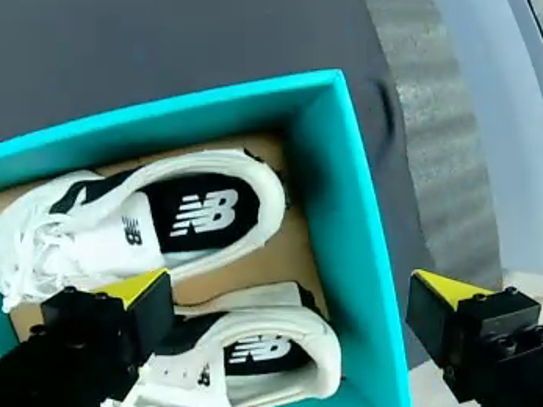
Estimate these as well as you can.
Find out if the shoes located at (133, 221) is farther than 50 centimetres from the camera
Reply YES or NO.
NO.
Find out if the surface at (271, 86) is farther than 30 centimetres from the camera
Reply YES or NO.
NO.
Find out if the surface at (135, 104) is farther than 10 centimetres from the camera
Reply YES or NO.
YES.
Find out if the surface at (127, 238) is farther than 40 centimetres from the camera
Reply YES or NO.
NO.
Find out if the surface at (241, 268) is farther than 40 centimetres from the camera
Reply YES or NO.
NO.
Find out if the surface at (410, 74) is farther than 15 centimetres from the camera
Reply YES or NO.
YES.
